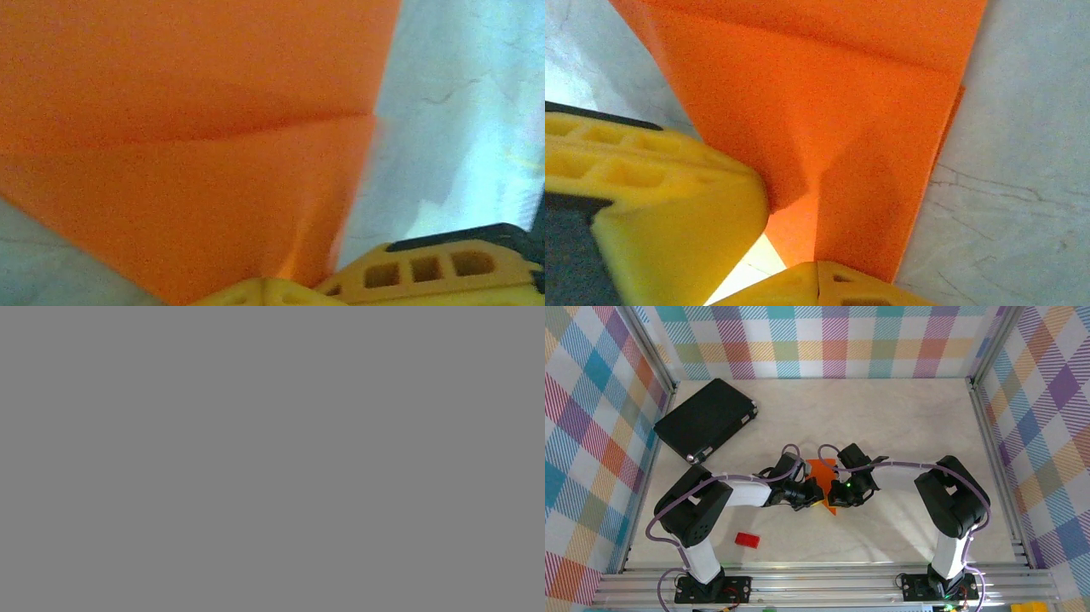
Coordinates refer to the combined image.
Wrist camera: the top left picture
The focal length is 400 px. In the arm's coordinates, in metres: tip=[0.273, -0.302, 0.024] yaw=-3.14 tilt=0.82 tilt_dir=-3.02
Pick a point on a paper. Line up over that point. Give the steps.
Paper: at (175, 89)
Where the gripper would land: (246, 289)
Error right in the image ≈ -0.016 m
Error up in the image ≈ 0.052 m
Image right, in the arm's axes = (cos(yaw), sin(yaw)) = (cos(-3.14), sin(-3.14)) = (-1.000, -0.002)
Image up, in the arm's axes = (-sin(yaw), cos(yaw)) = (0.002, -1.000)
Move = error right * image right + error up * image up = -0.016 * (-1.000, -0.002) + 0.052 * (0.002, -1.000) = (0.016, -0.052) m
New position = tip + move = (0.273, -0.302) + (0.016, -0.052) = (0.289, -0.354) m
Length of the move = sqrt(0.016^2 + (-0.052)^2) = 0.054 m
Lined up to begin with (within 0.02 m)? 0.054 >= 0.02, so no
